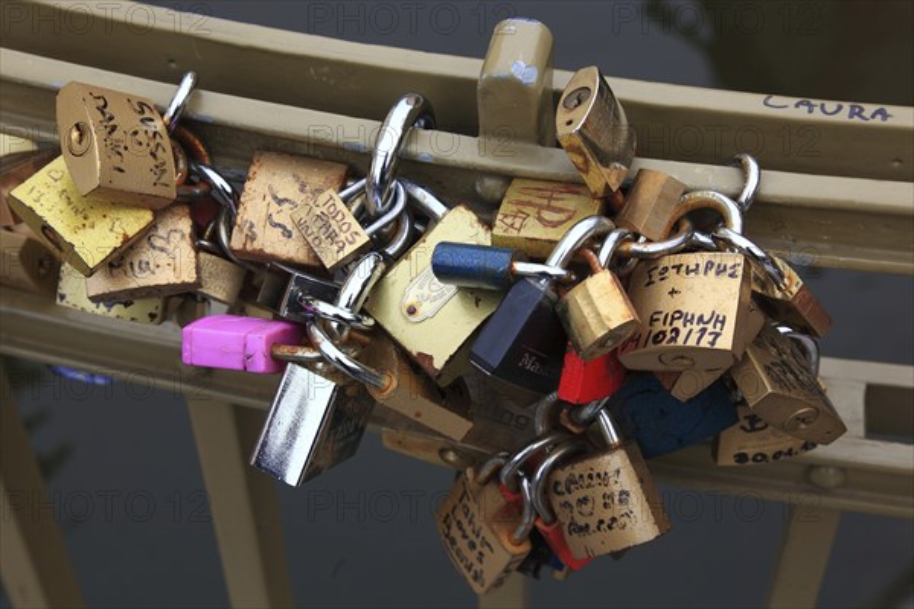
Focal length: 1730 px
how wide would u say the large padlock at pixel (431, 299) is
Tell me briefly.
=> Somewhere near 1.9 in.
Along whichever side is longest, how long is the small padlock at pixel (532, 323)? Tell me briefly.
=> Approximately 2.6 in.
